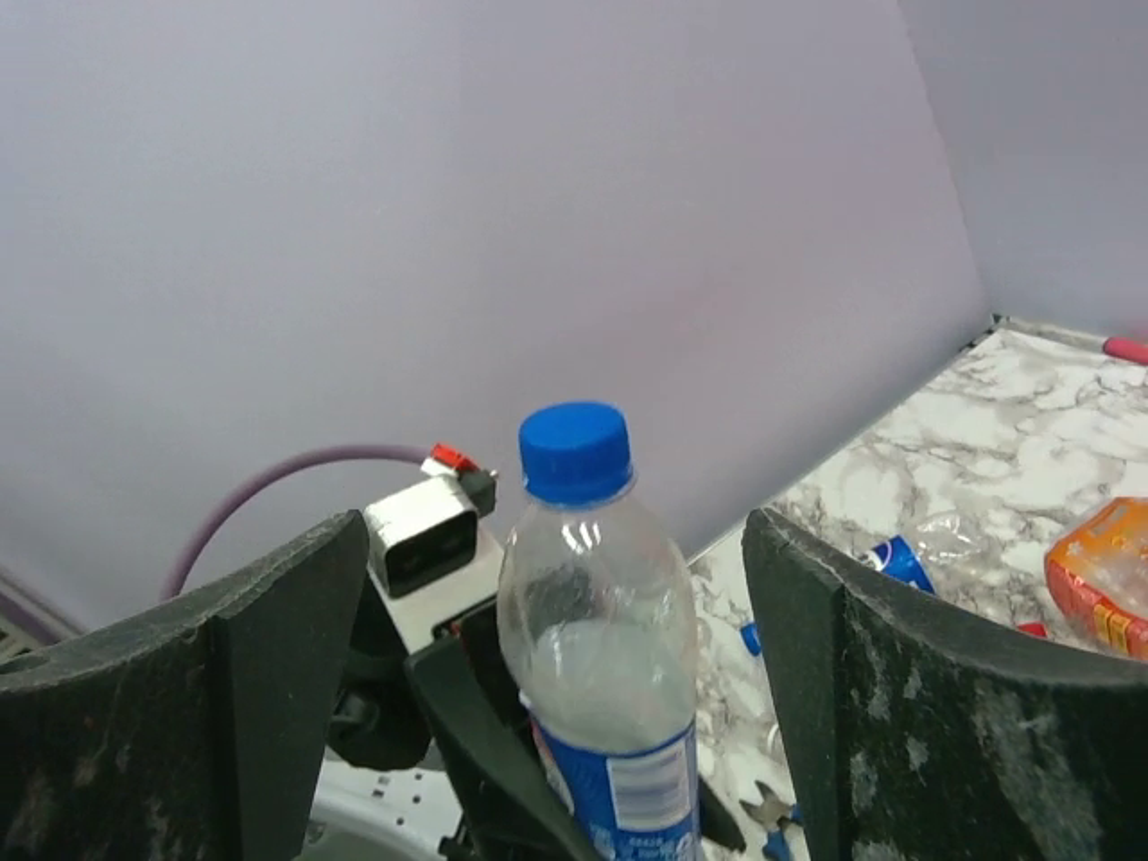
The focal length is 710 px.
Could you tell me whether the blue cap seen at (571,443) would fit into a gap 70 mm wide? Yes or no?

Yes

What's the length of the vector from the blue cap seen at (571,443) to the blue Pepsi label seen at (635,799) in mm?

They're about 111 mm apart.

What's the camera depth reading for the blue Pepsi label seen at (635,799) in mm?

Roughly 209 mm.

